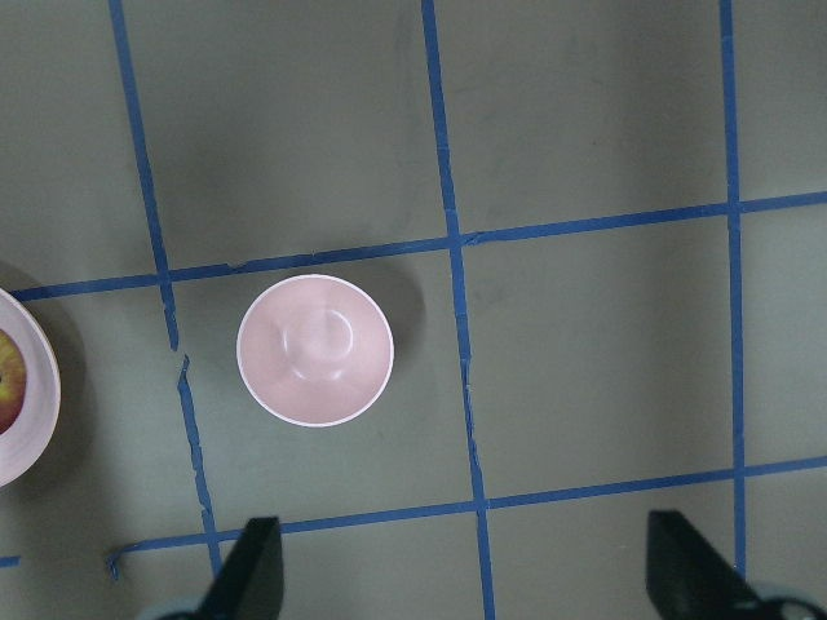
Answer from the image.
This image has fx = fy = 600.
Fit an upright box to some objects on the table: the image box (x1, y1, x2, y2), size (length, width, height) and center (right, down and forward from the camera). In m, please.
- pink bowl: [236, 274, 394, 426]; [0.117, 0.117, 0.042]; [-0.077, 0.031, 0.489] m

